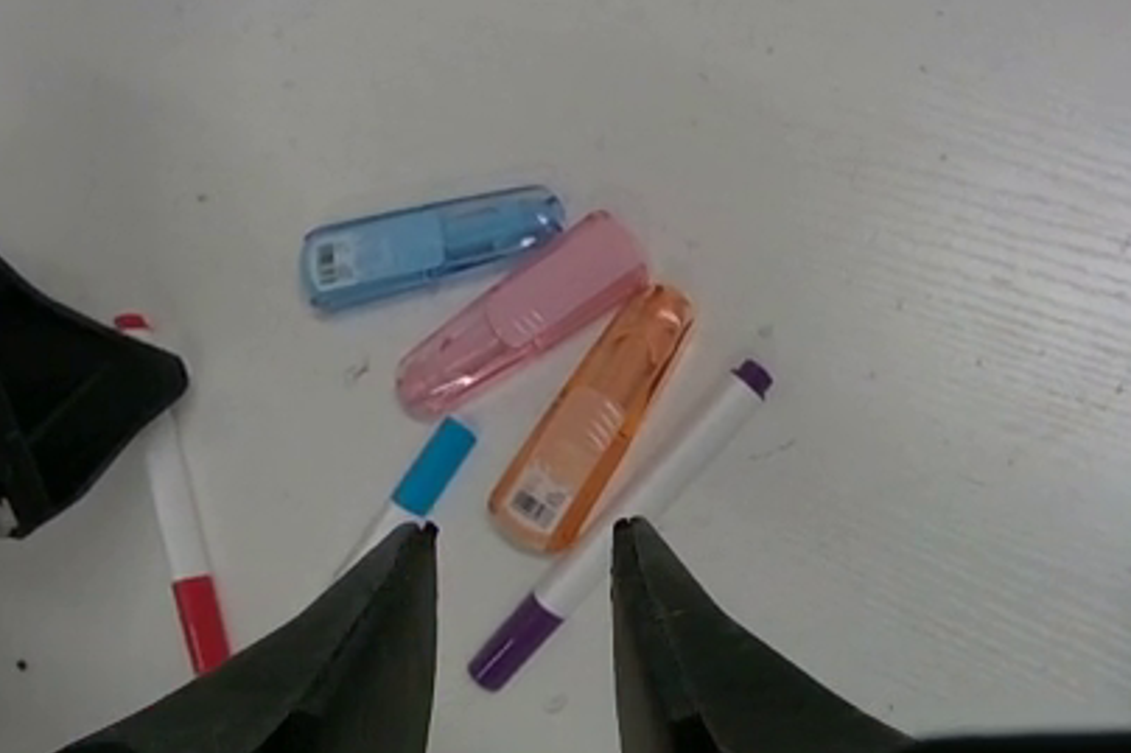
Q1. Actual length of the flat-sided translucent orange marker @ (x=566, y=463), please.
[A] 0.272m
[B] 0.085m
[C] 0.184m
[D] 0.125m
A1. [B]

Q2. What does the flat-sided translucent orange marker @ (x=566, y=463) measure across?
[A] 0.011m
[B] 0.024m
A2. [B]

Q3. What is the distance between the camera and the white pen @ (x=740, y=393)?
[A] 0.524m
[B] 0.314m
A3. [B]

